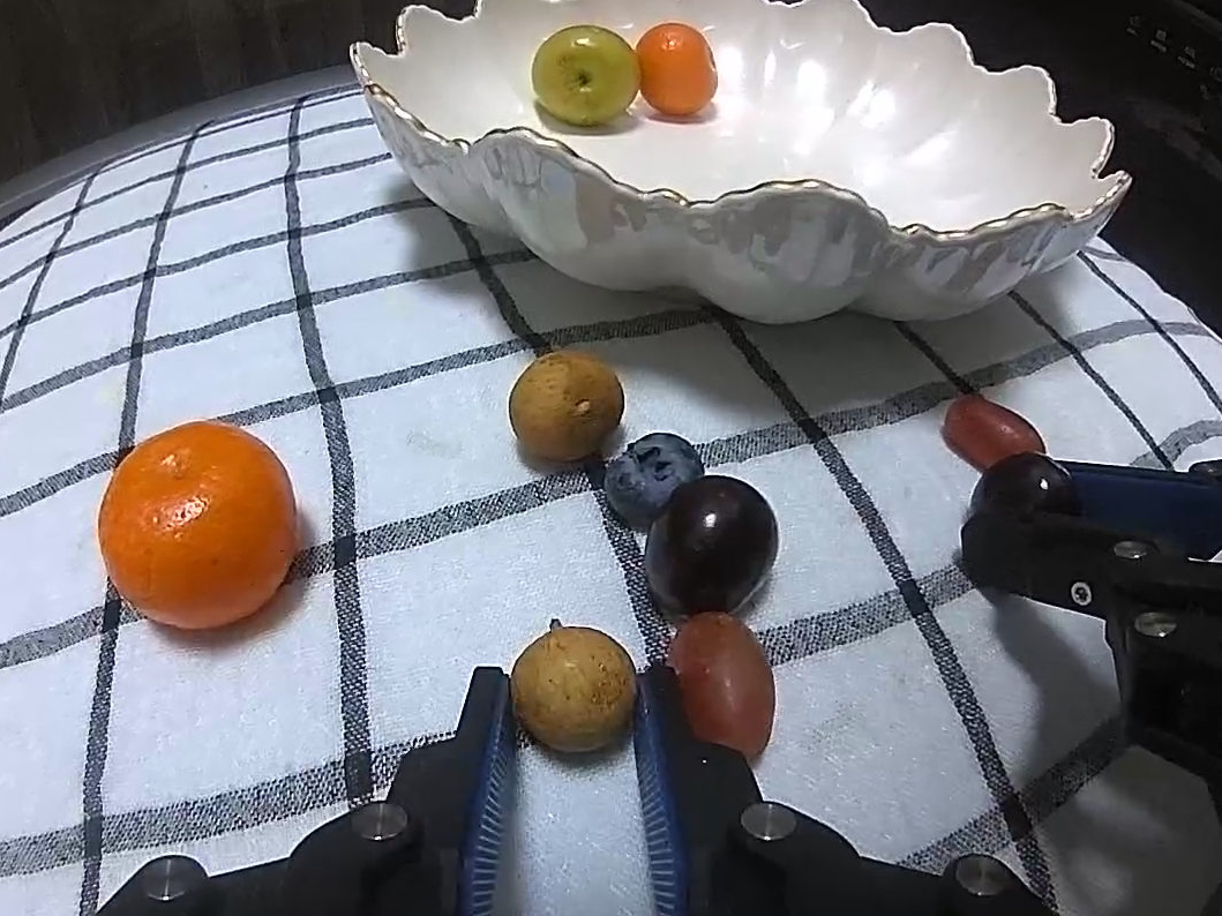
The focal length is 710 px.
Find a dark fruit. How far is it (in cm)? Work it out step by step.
Location: (711, 543)
Edge pixels: (711, 475), (711, 610)
Size in pixels = 610 - 475 = 135 px
Actual size ~ 2.6 cm
Distance from the camera = focal length * actual size / size in pixels = 710 * 2.6 / 135 = 13.7 cm
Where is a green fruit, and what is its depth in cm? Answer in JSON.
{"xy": [583, 75], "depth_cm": 25.8}
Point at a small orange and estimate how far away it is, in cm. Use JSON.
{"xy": [199, 518], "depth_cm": 12.1}
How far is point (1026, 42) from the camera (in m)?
0.42
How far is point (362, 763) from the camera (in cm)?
12.2
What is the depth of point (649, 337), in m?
0.20
